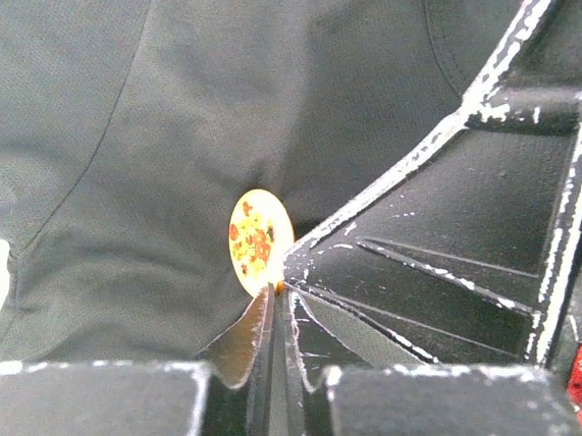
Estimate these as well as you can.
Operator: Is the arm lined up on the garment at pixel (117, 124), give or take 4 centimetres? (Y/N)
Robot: N
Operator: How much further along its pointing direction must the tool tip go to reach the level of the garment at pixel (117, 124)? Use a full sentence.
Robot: Counting only the direction the gripper points, the garment at pixel (117, 124) is ahead of the jaw tips by 6.5 centimetres.
